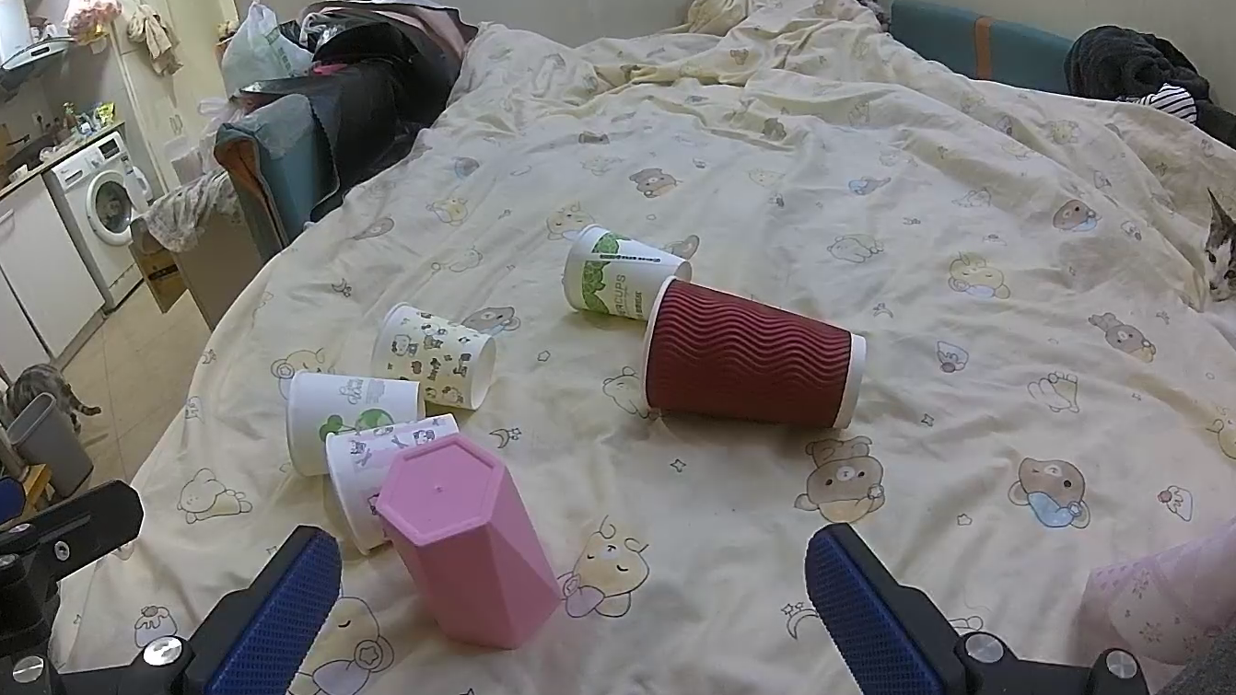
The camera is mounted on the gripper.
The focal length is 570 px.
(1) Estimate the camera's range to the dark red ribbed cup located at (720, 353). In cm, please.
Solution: 32 centimetres
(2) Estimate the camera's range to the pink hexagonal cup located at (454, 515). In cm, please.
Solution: 20 centimetres
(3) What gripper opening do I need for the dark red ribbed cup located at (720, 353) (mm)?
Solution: 70 millimetres
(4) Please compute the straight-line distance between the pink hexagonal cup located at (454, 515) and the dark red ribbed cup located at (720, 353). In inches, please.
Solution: 7 inches
